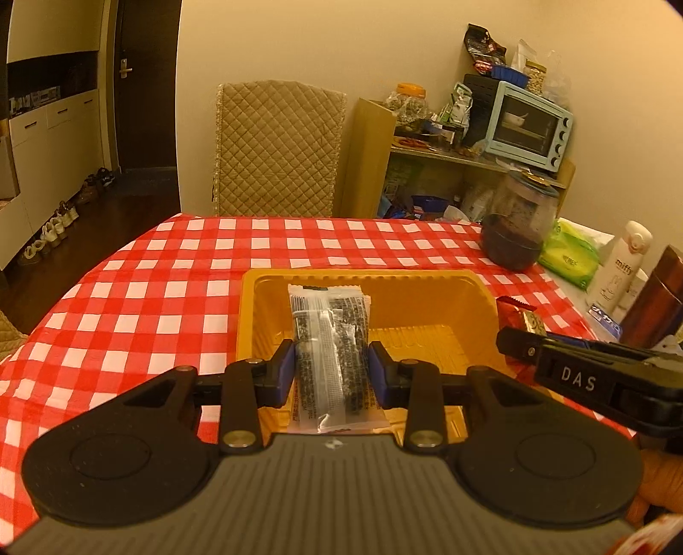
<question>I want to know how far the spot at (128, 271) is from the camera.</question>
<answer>384 mm.</answer>
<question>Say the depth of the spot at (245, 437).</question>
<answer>61 mm.</answer>
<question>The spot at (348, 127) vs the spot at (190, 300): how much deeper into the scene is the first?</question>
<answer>883 mm.</answer>
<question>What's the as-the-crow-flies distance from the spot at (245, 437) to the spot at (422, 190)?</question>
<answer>1513 mm.</answer>
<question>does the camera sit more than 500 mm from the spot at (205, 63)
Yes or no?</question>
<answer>Yes.</answer>
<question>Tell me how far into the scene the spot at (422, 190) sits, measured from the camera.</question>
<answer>1446 mm.</answer>
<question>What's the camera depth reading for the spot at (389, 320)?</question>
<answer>370 mm.</answer>
